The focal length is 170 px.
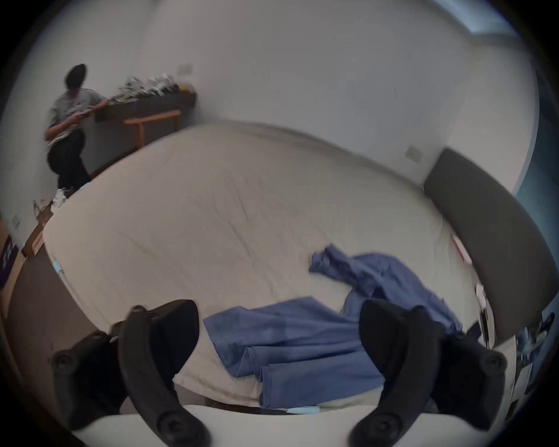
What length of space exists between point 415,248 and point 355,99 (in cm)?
112.8

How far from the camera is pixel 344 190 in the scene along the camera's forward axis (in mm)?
643

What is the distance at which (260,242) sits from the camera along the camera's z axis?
0.37 meters

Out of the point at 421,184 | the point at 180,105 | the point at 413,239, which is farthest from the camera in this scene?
the point at 421,184

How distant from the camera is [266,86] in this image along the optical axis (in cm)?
102.3

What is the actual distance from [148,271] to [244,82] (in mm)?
1445

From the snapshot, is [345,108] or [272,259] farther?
[345,108]

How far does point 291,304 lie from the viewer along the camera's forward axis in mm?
281

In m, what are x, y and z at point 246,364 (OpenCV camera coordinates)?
(-0.049, 0.211, 0.190)

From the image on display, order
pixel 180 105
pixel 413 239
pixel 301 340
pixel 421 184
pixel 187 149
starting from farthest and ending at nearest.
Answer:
1. pixel 421 184
2. pixel 180 105
3. pixel 187 149
4. pixel 413 239
5. pixel 301 340

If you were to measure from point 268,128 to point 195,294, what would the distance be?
1.21 m

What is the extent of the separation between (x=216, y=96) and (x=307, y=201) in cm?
135.1

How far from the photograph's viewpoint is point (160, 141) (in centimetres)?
69.1

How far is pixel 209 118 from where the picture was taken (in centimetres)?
126.6

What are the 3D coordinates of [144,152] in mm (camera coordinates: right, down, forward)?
(-628, -330, 572)

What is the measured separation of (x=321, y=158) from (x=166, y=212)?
31.13 inches

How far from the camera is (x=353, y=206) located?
567 mm

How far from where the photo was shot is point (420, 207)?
2.547 feet

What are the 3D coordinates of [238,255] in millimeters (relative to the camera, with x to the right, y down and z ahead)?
(-83, 66, 330)

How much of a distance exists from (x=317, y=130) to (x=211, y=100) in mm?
971

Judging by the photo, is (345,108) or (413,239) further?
(345,108)

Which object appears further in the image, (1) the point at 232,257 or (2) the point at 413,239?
(2) the point at 413,239

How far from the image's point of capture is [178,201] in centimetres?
39.9
